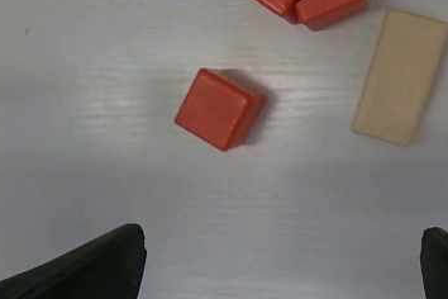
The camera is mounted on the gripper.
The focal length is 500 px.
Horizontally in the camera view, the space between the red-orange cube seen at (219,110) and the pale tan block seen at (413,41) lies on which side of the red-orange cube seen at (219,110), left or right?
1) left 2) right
2
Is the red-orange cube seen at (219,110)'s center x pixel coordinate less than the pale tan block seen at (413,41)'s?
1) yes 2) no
1
